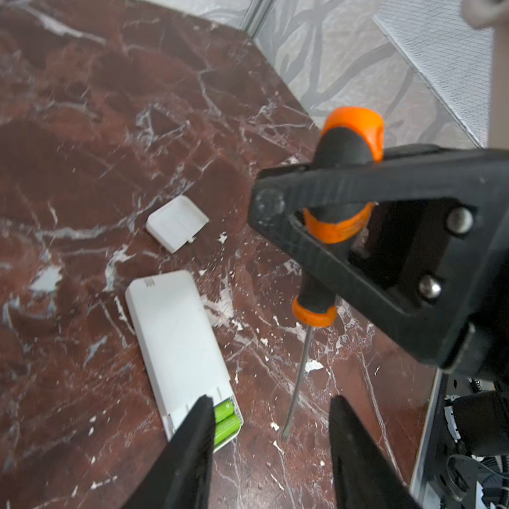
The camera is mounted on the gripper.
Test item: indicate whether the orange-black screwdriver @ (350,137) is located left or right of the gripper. Right, no doubt.
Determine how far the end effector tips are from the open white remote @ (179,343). About 14.9 cm.
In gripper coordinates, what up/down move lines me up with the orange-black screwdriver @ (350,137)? Move 7.4 cm up.
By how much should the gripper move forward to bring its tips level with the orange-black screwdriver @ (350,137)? About 3.8 cm along the axis.
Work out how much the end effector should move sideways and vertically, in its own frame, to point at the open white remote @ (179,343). Shift 6.9 cm left and 7.5 cm down.
